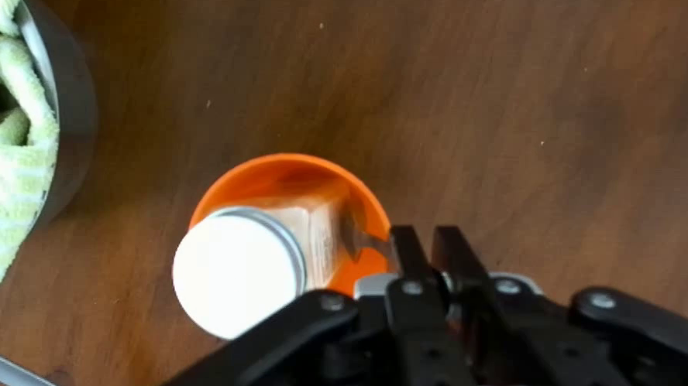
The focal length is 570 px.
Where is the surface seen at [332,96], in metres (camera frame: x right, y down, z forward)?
(-0.006, -0.049, 0.286)

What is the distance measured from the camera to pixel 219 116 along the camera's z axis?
0.284 metres

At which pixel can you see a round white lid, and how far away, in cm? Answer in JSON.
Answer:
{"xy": [238, 271], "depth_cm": 19.4}

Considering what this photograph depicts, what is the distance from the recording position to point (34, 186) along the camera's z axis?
19.1cm

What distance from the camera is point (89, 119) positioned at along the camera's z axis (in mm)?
270

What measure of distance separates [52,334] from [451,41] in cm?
25.7

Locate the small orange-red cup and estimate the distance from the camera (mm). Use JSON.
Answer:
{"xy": [266, 173], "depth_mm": 241}

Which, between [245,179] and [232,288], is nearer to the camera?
[232,288]

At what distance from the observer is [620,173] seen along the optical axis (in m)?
0.301

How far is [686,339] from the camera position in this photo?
0.110m

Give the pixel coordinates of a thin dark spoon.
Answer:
(359, 230)

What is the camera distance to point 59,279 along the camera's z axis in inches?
11.48

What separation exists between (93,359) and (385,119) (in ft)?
0.658

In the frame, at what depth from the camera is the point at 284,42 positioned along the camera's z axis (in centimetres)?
28.0

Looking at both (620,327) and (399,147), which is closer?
(620,327)

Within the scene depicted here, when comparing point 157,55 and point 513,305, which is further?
point 157,55

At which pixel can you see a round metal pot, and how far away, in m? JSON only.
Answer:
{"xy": [71, 114], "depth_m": 0.247}

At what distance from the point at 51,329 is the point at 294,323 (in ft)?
0.782

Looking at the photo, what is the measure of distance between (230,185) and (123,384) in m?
0.146

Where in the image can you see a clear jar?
(308, 234)

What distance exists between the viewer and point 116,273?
0.960ft

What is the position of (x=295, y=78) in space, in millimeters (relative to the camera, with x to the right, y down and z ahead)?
(-24, -57, 283)
